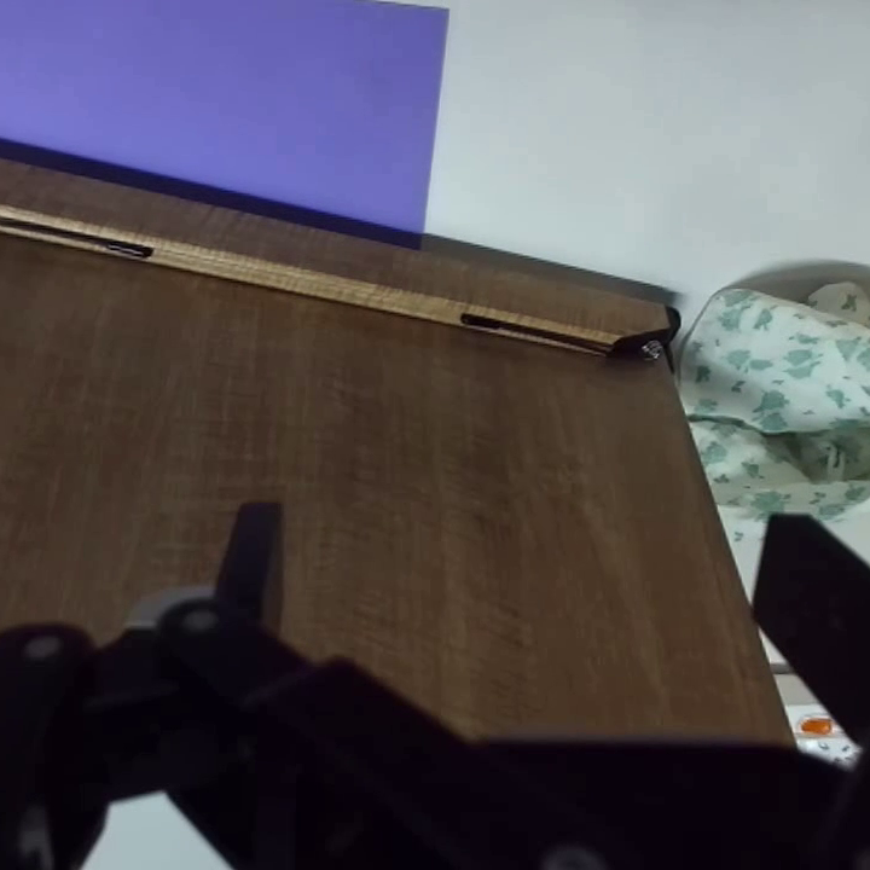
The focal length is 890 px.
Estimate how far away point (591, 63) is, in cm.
44.5
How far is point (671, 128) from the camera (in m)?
0.463
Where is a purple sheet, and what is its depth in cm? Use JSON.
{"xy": [173, 97], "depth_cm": 43.3}
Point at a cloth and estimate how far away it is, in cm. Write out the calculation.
Position in the image: (789, 363)
Edge pixels: (802, 304), (861, 513)
Size in pixels = √((861 - 802)² + (513 - 304)²) = 217 px
True size ≈ 11.2 cm
Depth = focal length · true size / size in pixels = 890 · 11.2 / 217 = 45.9 cm
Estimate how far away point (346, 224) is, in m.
0.469
